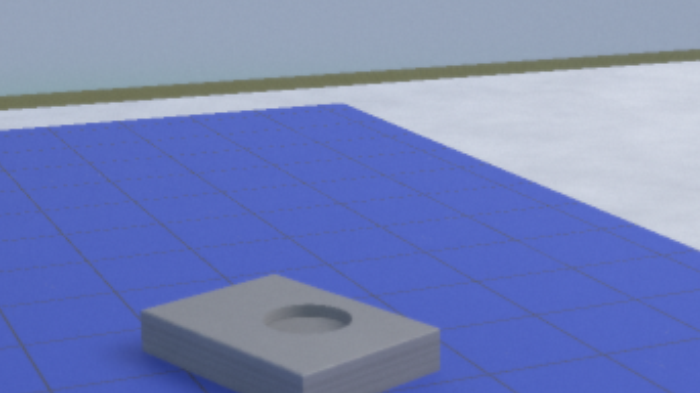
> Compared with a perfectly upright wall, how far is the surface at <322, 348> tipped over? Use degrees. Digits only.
90
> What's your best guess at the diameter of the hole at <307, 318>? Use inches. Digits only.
1
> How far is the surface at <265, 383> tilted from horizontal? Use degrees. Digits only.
90
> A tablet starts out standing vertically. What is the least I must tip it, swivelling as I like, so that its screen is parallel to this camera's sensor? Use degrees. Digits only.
14
